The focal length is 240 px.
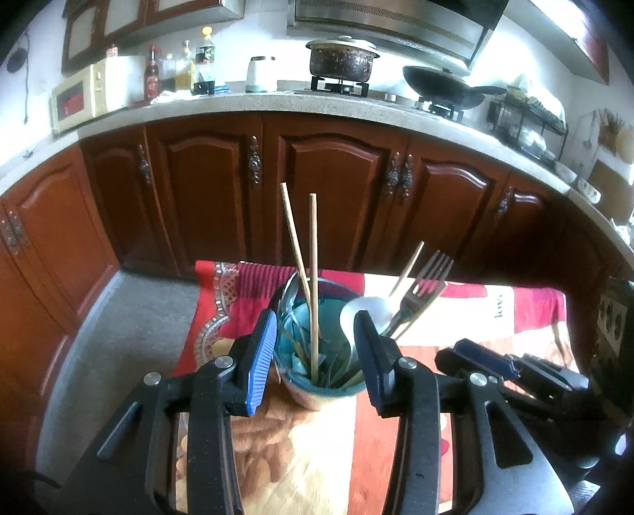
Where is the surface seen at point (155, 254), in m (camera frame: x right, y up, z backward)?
(-0.685, 0.022, -0.905)

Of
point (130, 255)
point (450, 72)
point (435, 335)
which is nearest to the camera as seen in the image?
point (435, 335)

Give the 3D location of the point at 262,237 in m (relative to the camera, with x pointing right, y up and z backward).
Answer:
(-0.176, 0.077, -0.830)

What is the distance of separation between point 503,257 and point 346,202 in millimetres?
733

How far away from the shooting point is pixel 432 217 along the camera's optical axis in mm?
735

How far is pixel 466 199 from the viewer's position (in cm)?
67.7

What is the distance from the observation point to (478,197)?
0.663 metres

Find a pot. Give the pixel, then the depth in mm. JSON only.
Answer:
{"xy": [343, 60], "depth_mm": 566}

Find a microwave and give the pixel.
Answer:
(79, 99)

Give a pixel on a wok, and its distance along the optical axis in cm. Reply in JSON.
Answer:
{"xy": [444, 85], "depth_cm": 57.9}

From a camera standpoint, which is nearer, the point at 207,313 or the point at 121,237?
the point at 207,313

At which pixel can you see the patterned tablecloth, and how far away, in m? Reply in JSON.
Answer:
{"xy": [309, 456], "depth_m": 0.222}

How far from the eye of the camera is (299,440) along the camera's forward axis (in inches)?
9.36

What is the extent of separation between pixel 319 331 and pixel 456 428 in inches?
7.78

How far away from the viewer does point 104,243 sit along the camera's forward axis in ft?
2.714

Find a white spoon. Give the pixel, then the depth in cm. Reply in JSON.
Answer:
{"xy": [379, 306], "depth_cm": 22.4}

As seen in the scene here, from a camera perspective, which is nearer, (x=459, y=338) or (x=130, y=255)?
(x=459, y=338)

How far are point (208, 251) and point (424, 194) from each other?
2.599 feet

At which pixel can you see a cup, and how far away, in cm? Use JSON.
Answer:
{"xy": [317, 392], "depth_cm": 18.8}

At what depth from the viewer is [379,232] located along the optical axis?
31.04 inches

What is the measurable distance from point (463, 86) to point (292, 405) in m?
0.951

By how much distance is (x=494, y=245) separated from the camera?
77.7cm

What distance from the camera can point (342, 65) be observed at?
0.580 metres
